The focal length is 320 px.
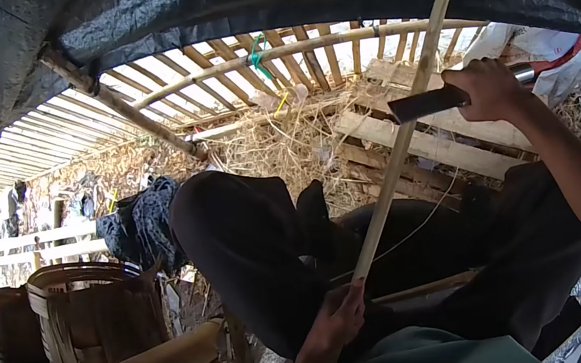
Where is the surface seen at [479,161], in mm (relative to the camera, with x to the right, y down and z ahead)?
(519, -55, 782)

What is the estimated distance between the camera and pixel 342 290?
1.325 feet

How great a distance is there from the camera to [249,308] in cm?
39.9

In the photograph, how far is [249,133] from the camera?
1.339 metres

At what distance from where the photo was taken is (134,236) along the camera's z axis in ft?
4.364

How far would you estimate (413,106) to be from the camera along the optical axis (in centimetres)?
37.3

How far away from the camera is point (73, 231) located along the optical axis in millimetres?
1714

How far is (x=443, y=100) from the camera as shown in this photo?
373 millimetres

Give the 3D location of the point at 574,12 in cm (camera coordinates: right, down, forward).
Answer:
(72.5, -45.9, 51.0)

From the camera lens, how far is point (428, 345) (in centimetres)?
39.9

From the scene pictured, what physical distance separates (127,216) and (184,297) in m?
0.439

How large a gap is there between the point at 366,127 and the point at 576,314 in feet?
2.530

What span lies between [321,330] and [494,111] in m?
0.356

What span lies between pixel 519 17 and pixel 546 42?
23.5 centimetres

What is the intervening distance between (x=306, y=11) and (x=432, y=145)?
500 mm

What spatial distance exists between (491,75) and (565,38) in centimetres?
70.3

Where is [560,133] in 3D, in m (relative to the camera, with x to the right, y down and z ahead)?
(0.311, -0.056, 0.275)

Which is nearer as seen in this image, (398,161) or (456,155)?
(398,161)

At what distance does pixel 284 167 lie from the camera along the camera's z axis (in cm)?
128.6
